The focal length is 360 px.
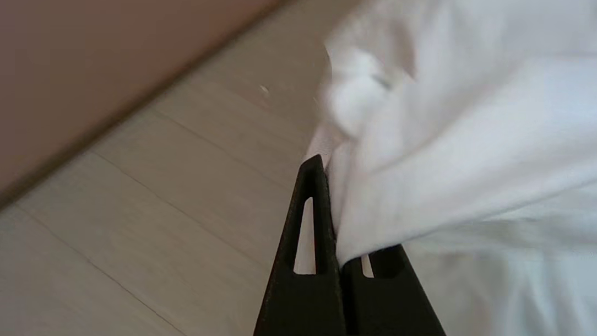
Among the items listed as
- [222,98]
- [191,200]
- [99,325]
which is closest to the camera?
[99,325]

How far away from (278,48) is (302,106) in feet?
0.894

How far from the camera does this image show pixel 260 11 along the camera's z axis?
1.257 meters

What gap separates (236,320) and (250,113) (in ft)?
1.830

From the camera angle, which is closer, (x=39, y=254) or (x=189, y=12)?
(x=39, y=254)

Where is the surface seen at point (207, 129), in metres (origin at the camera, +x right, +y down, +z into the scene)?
(-0.245, -0.104, 0.962)

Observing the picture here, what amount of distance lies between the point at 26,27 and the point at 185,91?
429mm

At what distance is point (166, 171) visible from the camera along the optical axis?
0.869 metres

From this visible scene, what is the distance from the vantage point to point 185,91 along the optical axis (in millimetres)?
1032

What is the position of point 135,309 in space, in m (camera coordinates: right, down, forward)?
(-0.313, 0.273, 0.674)

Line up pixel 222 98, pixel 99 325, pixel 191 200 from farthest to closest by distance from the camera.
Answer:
pixel 222 98, pixel 191 200, pixel 99 325

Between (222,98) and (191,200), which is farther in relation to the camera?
(222,98)

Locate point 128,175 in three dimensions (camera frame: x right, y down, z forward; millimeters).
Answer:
(-407, 18, 849)

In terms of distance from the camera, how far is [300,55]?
3.916 ft

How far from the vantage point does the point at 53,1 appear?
659 millimetres

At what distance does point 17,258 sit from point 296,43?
97.4cm

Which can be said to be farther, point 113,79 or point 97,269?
point 113,79

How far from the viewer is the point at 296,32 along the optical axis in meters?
1.265

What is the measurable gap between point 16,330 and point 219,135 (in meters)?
0.582

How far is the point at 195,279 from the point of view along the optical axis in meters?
0.724

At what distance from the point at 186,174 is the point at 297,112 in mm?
364

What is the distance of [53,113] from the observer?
764mm

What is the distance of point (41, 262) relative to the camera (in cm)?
70.2
